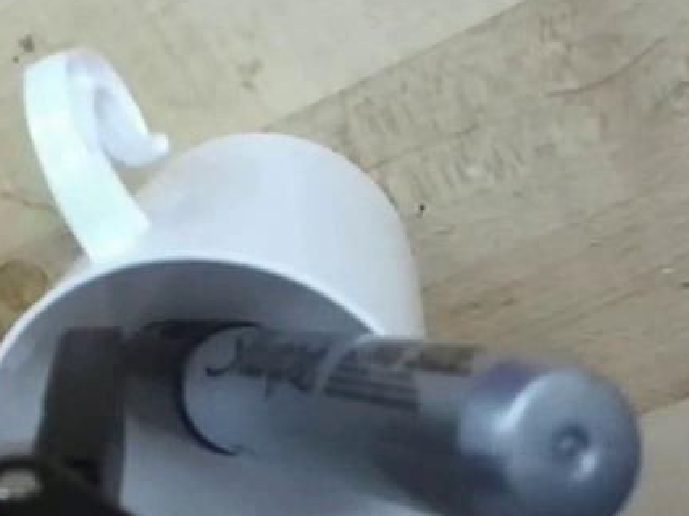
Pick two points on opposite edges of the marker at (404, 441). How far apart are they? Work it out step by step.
Real size ≈ 1.9 cm
Edge pixels: (391, 501), (426, 341)
Size in the image = √((426 − 391)² + (501 − 341)²) = 164 px
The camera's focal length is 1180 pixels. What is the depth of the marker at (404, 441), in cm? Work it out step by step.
Distance = focal length × real size / size in the image = 1180 × 1.9 / 164 = 13.7 cm
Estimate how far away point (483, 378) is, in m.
0.126
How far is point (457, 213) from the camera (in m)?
0.249
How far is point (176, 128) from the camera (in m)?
0.248
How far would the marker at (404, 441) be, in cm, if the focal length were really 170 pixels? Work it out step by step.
Distance = focal length × real size / size in the image = 170 × 1.9 / 164 = 2.0 cm
